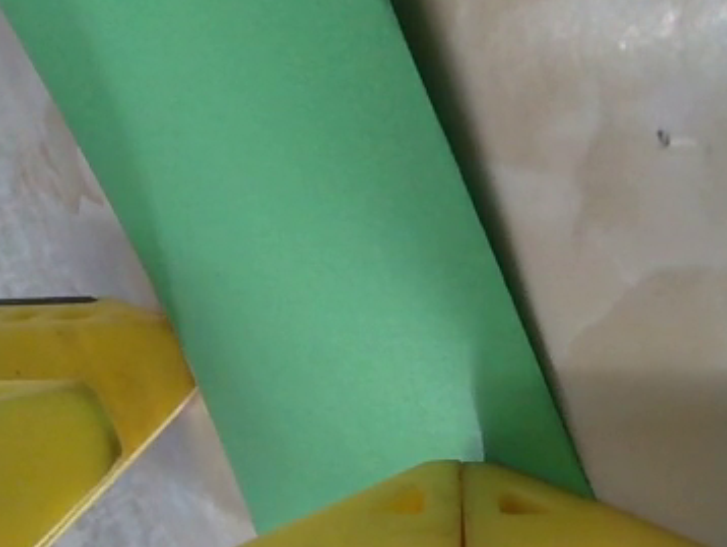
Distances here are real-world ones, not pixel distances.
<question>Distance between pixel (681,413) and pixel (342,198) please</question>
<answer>Around 4.5 centimeters.</answer>
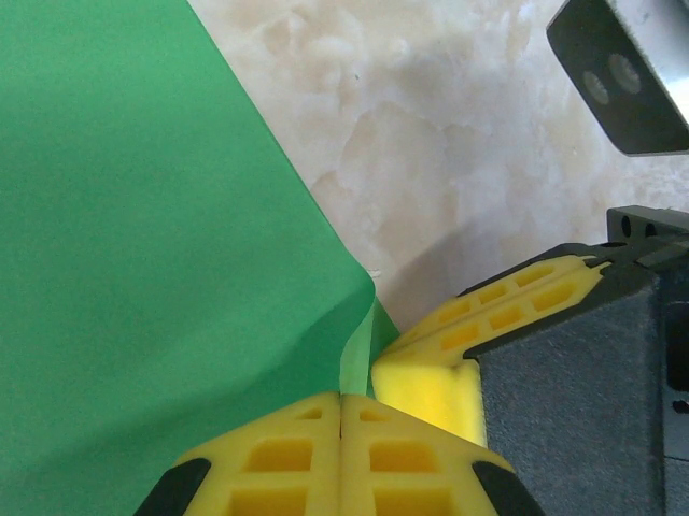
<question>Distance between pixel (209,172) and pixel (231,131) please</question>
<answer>Around 1.2 centimeters.</answer>
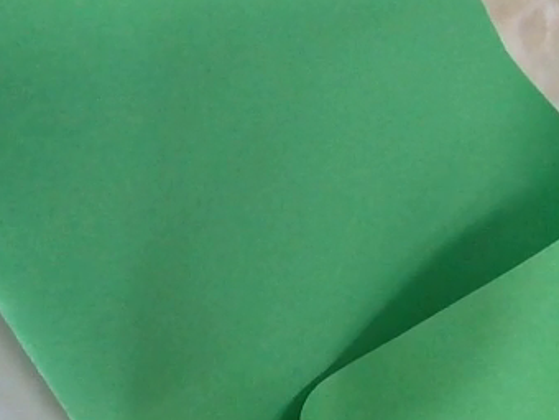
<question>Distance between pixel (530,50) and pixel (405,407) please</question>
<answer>Around 7.5 centimeters.</answer>
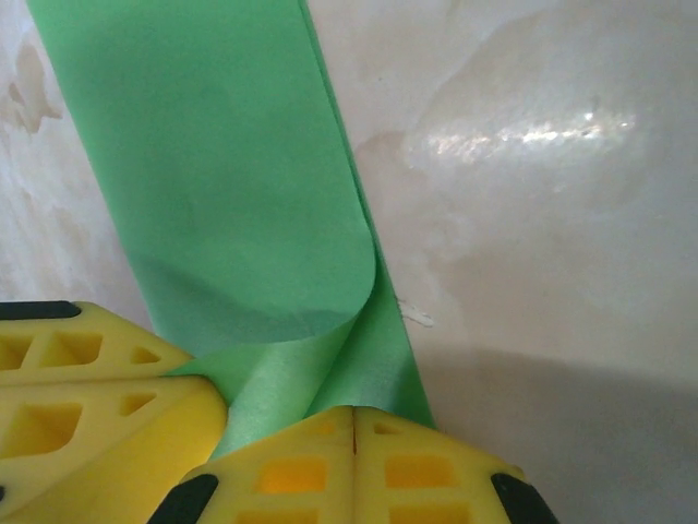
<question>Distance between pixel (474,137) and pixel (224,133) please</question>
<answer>Around 5.9 centimeters.</answer>
